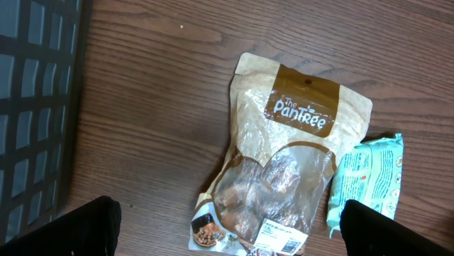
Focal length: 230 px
To land the fingertips on the white label, translate the gripper 0.06 meters right, 0.14 meters down and 0.10 meters forward.
Depth-wise, along the approach, the teal packet lies in front of the fingers by 0.14 meters.
In this image, the teal packet sits on the gripper's right.
Only counting the approach direction, the tan-and-brown snack pouch is forward of the fingertip plane by 0.14 meters.
